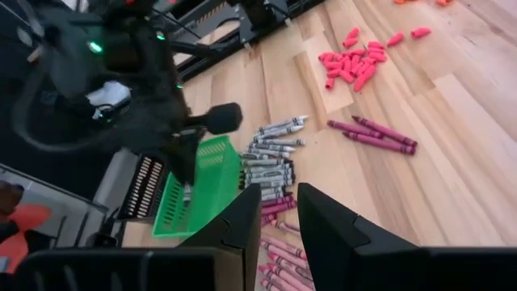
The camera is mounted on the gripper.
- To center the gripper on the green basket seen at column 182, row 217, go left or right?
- Left.
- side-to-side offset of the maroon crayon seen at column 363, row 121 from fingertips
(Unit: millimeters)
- 133 millimeters right.
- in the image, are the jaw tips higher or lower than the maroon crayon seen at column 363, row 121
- Lower.
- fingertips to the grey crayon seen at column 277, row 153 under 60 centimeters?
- Yes.
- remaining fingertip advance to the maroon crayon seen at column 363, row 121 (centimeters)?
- About 24.5 centimeters.
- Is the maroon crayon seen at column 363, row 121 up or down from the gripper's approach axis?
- Down.
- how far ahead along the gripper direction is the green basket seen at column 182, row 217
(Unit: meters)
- About 0.255 meters.
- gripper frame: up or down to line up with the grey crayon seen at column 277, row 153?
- Down.
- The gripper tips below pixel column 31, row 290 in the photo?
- No.
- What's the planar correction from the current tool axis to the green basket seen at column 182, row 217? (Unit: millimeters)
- 129 millimeters left / 196 millimeters down.
